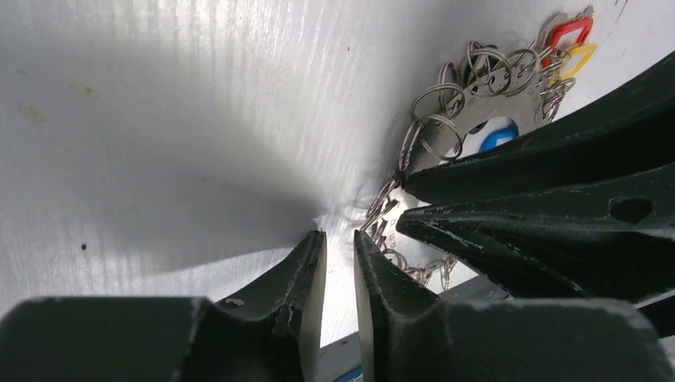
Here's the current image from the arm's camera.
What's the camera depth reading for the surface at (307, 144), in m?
0.132 m
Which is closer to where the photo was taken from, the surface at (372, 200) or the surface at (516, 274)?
The surface at (516, 274)
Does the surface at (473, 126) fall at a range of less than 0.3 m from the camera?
Yep
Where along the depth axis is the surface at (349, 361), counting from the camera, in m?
0.252 m
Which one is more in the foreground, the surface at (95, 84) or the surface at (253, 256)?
The surface at (95, 84)
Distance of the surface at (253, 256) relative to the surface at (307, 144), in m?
0.051 m
